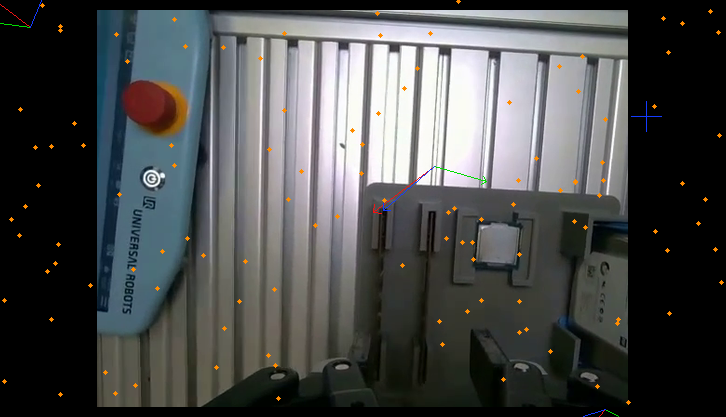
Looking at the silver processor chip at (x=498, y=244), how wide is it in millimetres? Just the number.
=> 33
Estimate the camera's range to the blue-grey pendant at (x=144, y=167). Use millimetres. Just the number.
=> 261
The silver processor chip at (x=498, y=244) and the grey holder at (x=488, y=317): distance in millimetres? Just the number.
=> 62
